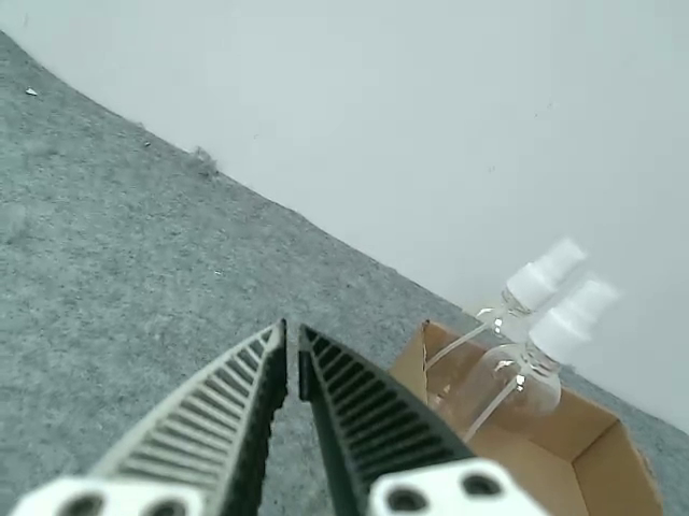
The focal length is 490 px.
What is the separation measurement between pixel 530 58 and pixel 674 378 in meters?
0.413

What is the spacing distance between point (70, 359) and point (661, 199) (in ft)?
1.735

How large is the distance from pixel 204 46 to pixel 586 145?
1.278ft

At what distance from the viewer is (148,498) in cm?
7.0

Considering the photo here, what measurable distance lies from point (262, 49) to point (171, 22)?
95 mm

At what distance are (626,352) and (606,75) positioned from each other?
0.319m

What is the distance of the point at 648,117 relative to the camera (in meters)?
0.453

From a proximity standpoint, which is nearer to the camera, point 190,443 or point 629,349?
point 190,443

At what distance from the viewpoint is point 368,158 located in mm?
526

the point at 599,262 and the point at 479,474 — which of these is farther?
the point at 599,262

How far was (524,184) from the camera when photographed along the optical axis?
510 millimetres

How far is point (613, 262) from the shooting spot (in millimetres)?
528

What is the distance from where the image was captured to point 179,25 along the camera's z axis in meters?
0.492

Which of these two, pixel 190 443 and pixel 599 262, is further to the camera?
pixel 599 262

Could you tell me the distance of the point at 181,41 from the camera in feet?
1.639

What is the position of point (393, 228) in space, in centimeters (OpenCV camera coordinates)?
(6.4, -3.3, 56.5)

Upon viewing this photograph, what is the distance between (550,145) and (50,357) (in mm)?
456

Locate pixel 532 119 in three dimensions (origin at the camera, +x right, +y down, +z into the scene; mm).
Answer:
(187, -132, 474)

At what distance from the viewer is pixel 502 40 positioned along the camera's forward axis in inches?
17.36

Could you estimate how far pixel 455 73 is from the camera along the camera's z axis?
18.30 inches

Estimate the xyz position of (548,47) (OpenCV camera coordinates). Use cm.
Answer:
(18.6, -18.6, 43.7)
